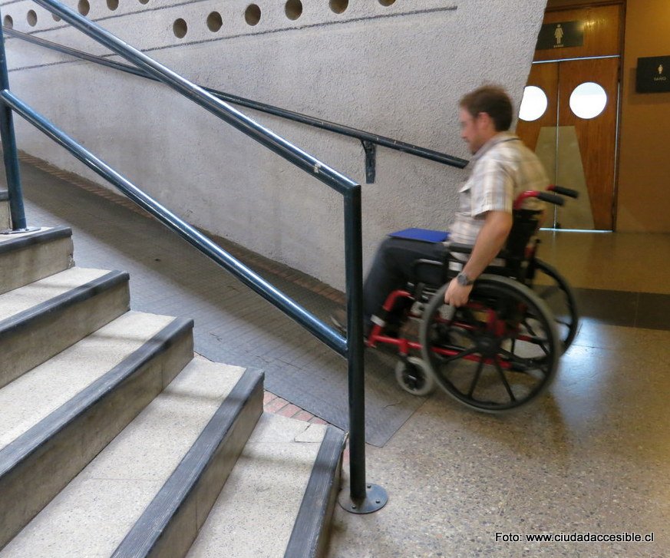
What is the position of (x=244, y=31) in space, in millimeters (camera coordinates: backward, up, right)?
(-3688, 1583, -578)

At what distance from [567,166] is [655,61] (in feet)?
4.68

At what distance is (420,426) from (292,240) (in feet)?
5.95

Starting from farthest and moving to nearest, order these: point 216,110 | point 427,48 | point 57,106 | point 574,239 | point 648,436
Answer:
point 574,239, point 57,106, point 427,48, point 648,436, point 216,110

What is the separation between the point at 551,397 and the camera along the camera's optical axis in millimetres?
2555

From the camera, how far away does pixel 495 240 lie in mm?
2096

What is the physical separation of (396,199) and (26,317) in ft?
7.15

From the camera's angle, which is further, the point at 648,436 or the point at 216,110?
the point at 648,436

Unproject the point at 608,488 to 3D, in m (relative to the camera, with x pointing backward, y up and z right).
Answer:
(-1.92, -0.70, 0.91)

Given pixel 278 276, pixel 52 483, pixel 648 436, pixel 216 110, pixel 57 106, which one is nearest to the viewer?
pixel 52 483

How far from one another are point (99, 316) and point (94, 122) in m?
2.97

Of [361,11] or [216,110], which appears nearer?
[216,110]

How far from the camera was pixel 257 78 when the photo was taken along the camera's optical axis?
12.1 feet

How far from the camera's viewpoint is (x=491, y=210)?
210 centimetres

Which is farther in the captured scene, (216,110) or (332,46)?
(332,46)

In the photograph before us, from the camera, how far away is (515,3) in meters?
2.78

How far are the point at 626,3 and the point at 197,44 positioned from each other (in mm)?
5115

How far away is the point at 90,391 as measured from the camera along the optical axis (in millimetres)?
1550

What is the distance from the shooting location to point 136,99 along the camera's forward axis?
4215mm

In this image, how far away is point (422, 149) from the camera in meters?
3.11

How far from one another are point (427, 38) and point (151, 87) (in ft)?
6.79

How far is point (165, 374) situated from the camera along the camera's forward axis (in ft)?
6.31

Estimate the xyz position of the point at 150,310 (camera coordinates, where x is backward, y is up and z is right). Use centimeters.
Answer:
(-276, -15, -88)
